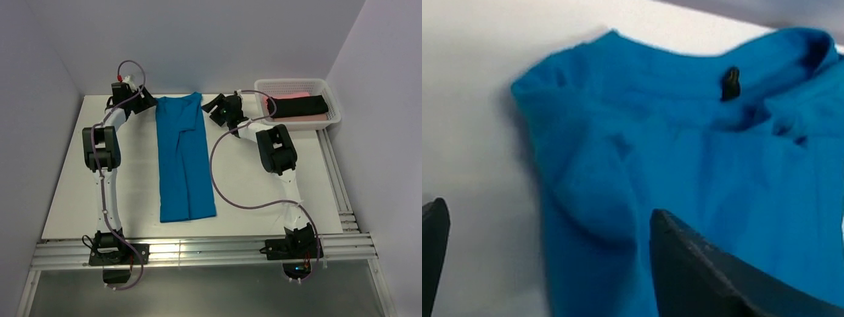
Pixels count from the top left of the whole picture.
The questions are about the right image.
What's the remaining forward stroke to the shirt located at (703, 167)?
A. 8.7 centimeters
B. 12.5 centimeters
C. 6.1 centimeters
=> C
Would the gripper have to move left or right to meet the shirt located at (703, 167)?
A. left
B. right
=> B
